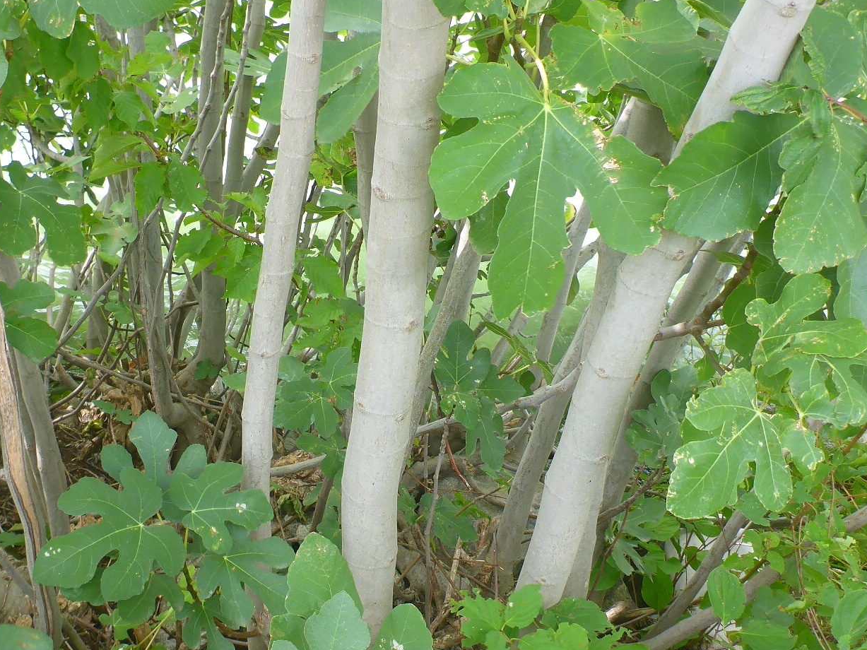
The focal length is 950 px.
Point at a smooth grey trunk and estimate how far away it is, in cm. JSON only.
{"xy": [557, 410], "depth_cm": 142.0}
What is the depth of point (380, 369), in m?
1.083
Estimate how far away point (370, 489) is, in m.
1.149
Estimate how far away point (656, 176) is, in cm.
93.2
